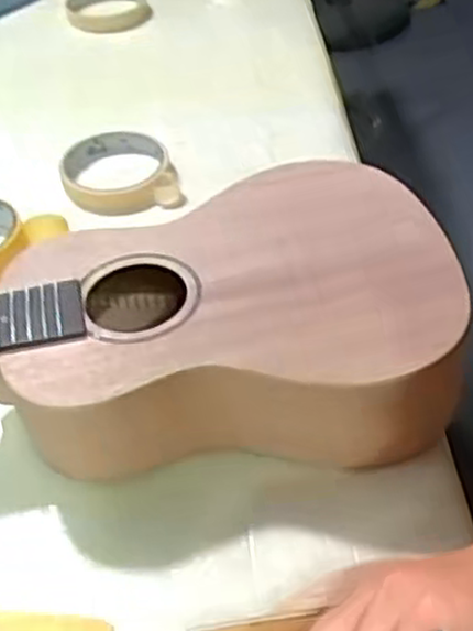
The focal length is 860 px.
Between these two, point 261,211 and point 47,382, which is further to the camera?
point 261,211

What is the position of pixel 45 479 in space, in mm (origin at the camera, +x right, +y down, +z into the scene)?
(-110, 95, 502)

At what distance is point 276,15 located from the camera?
3.250ft

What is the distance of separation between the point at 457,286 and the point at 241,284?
0.124m

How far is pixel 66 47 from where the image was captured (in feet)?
3.070

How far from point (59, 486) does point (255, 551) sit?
0.123 metres

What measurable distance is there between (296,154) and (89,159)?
6.93 inches

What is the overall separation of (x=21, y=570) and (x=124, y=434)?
90 millimetres

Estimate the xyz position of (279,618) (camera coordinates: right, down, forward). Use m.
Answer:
(0.018, 0.125, 0.348)

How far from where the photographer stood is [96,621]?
43.7cm

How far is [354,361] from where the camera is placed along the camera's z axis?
45.5cm

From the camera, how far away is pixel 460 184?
78.04 inches

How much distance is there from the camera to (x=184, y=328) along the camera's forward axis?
1.590ft

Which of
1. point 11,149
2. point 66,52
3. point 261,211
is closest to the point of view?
point 261,211

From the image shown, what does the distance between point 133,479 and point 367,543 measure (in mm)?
139

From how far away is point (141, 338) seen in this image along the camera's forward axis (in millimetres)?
486

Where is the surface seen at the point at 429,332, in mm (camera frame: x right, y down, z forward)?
(105, 9, 463)

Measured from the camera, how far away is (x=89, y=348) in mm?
483

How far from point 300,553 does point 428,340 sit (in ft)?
0.437

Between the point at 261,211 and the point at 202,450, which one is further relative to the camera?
the point at 261,211

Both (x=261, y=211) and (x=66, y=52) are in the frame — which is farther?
(x=66, y=52)

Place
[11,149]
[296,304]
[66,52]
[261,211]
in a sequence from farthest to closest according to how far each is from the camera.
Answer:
[66,52], [11,149], [261,211], [296,304]

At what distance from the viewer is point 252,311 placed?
491 mm
